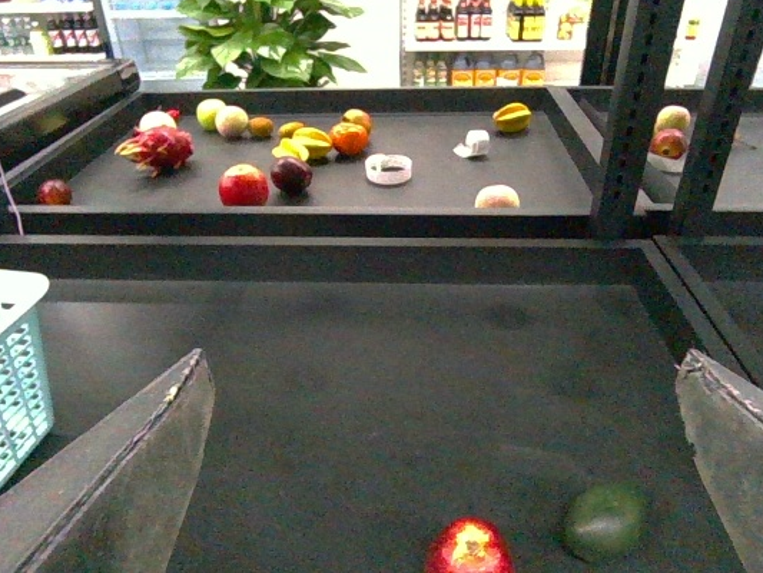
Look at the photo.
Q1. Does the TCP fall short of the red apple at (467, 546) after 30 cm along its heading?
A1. No.

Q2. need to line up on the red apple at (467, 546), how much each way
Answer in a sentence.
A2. The move is 5.6 cm right and 37.2 cm down.

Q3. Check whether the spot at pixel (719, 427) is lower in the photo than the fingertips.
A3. Yes.

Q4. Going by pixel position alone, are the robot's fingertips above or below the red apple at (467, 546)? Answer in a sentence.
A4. The robot's fingertips appear above the red apple at (467, 546) in the picture.

